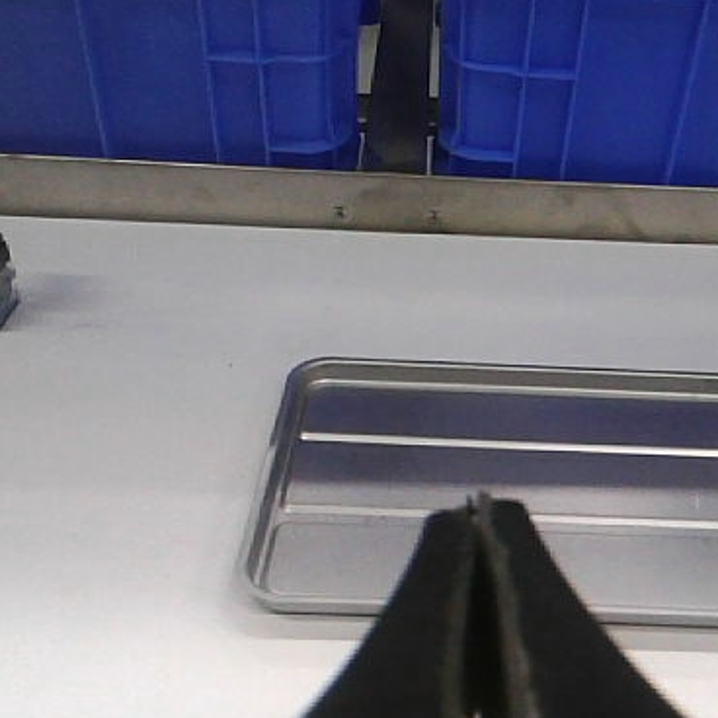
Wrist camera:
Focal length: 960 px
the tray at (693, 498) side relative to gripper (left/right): right
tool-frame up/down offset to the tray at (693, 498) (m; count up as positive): -0.130
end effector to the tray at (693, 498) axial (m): 0.233
